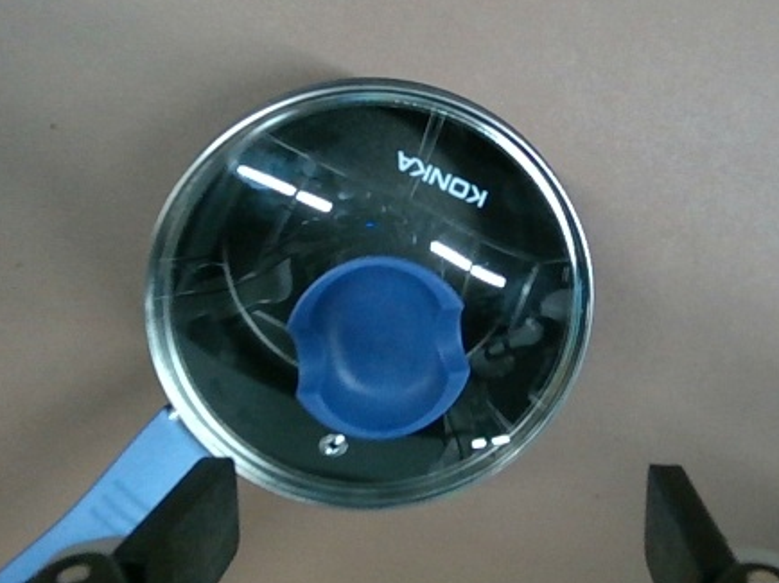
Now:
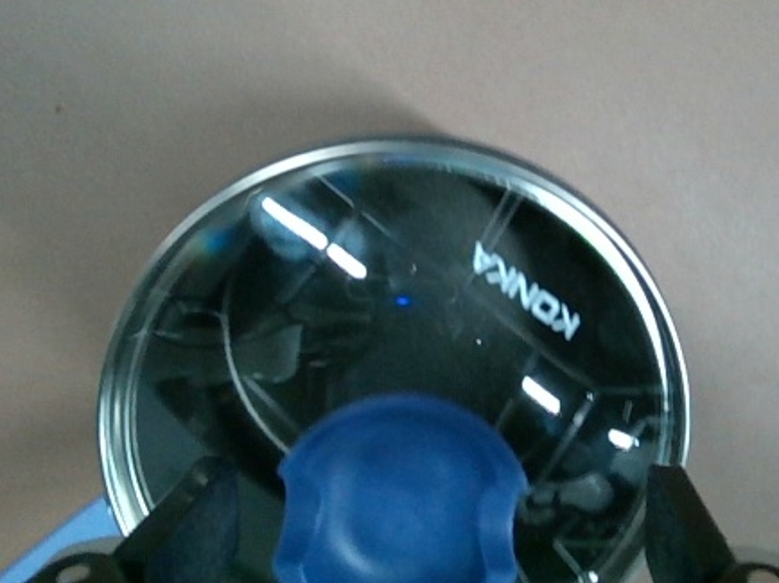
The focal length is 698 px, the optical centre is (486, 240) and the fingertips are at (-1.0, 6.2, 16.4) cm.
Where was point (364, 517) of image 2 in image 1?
[356, 353]
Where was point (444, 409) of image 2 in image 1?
[397, 265]
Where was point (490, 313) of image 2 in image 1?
[438, 219]
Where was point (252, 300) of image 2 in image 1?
[246, 248]
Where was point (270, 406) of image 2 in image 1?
[276, 324]
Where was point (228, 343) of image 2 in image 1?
[232, 284]
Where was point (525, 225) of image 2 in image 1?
[449, 142]
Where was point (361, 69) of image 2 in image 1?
[289, 43]
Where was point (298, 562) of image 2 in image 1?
[316, 392]
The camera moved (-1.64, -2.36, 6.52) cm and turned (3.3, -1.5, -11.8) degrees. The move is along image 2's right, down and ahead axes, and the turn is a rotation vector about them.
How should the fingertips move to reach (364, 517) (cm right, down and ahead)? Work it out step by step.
Match in image 1: (356, 353)
Lens distortion: small
With the camera's turn undone = (356, 353) rotated by (-3.3, 1.5, 11.8) degrees = (349, 366)
Disparity in y = 366 - 517 = -151 px
Pixels from centre = 366 - 240 = 126 px
Depth = (focal length * move down - pixels from centre * move ahead) / disparity = (698 * (-2.36) - 126 * 6.52) / (-151) = (-1647.28 - 821.52) / (-151) = -2468.8 / (-151) = 16.3 cm
Right of the camera = (x - centre x) * depth / focal length = (364 - 486) * 16.3 / 698 = -2.8 cm
Down from the camera = (y - centre y) * depth / focal length = (517 - 240) * 16.3 / 698 = 6.5 cm
Offset = (right, down, depth) - fingertips = (-2.8, 6.5, 16.3) - (-1.0, 6.2, 16.4) = (-1.8, 0.3, -0.1) cm
Would closing now pinch that exact spot? yes
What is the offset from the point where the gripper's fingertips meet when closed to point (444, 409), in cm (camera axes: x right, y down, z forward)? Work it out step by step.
Match in image 1: (397, 265)
Lens distortion: small
With the camera's turn undone = (397, 265) rotated by (-3.3, 1.5, 11.8) degrees = (408, 288)
Disparity in y = 288 - 409 = -121 px
Pixels from centre = 288 - 240 = 48 px
Depth = (focal length * move down - pixels from centre * move ahead) / disparity = (698 * (-2.36) - 48 * 6.52) / (-121) = (-1647.28 - 312.96) / (-121) = -1960.24 / (-121) = 16.2 cm
Right of the camera = (x - centre x) * depth / focal length = (444 - 486) * 16.2 / 698 = -1.0 cm
Down from the camera = (y - centre y) * depth / focal length = (409 - 240) * 16.2 / 698 = 3.9 cm
Offset = (right, down, depth) - fingertips = (-1.0, 3.9, 16.2) - (-1.0, 6.2, 16.4) = (0.0, -2.3, -0.2) cm
Would closing now pinch that exact spot? no
